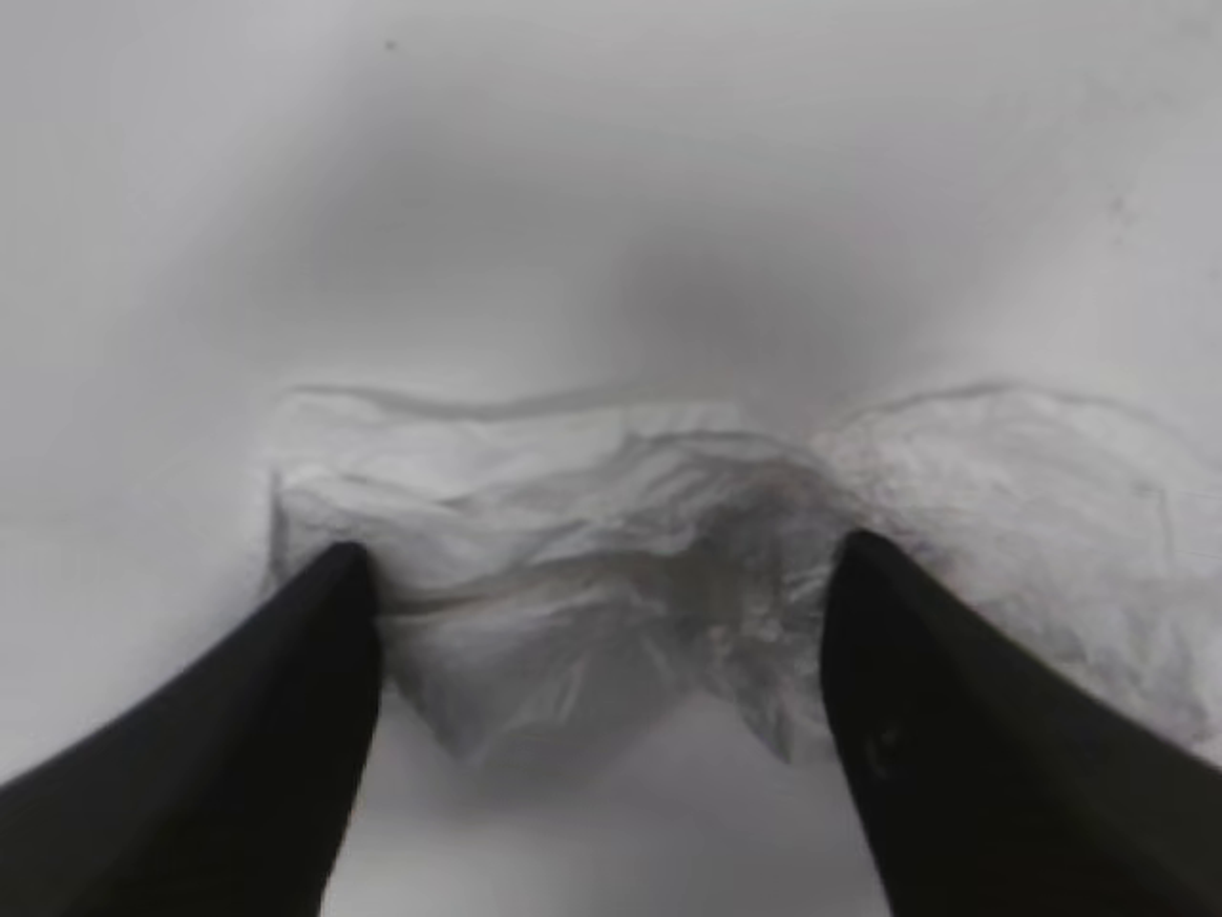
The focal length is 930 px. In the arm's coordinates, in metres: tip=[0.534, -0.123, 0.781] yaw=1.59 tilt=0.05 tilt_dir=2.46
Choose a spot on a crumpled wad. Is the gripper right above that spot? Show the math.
Crumpled wad: at (726, 554)
Going straight down, the gripper lands at: (606, 620)
Gap right in the image ~ 0.014 m
Gap up in the image ~ 0.010 m
Image right, in the arm's axes = (cos(yaw), sin(yaw)) = (cos(1.59), sin(1.59)) = (-0.019, 1.000)
Image up, in the arm's axes = (-sin(yaw), cos(yaw)) = (-1.000, -0.019)
Move = gap right * image right + gap up * image up = 0.014 * (-0.019, 1.000) + 0.010 * (-1.000, -0.019) = (-0.010, 0.014) m
Target = tip + move = (0.534, -0.123) + (-0.010, 0.014) = (0.524, -0.109) m
Distance to move = sqrt((-0.010)**2 + 0.014**2) = 0.017 m
Lined up (within 0.02 m)? 0.017 < 0.02, so yes
